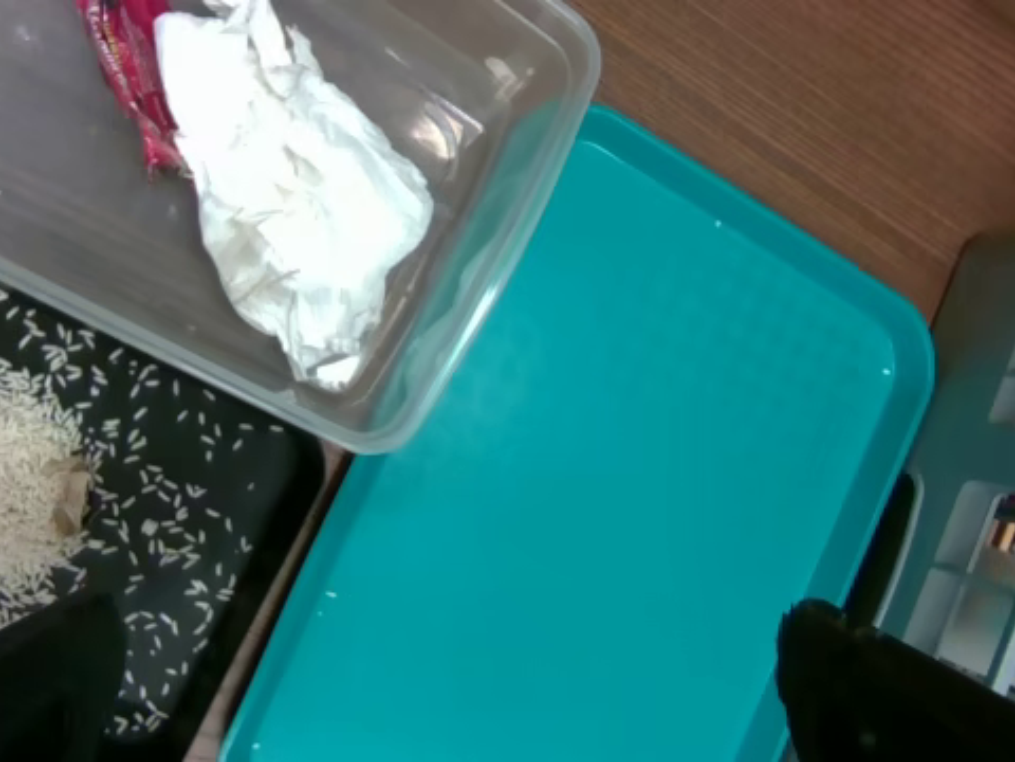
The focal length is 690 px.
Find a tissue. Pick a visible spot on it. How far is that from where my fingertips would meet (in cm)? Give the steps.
Where the fingertips would meet: at (448, 626), depth ≈ 9.5 cm
Tissue: at (314, 197), depth ≈ 30.0 cm
Forward = object depth - fingertip depth = 30.0 - 9.5 = 20.5 cm
Right of the fingertips ≈ -6.1 cm
Down from the fingertips ≈ -11.5 cm
Total distance = sqrt(forward^2 + right^2 + down^2) = sqrt(20.5^2 + (-6.1)^2 + (-11.5)^2) = 24.3 cm
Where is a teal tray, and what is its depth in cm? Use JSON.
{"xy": [563, 564], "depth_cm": 37.7}
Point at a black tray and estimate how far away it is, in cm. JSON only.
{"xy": [263, 477], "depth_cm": 33.6}
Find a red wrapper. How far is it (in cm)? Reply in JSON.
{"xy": [136, 62], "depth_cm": 27.4}
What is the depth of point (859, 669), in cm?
7.7
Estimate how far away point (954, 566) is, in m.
0.372
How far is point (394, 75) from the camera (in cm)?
34.1
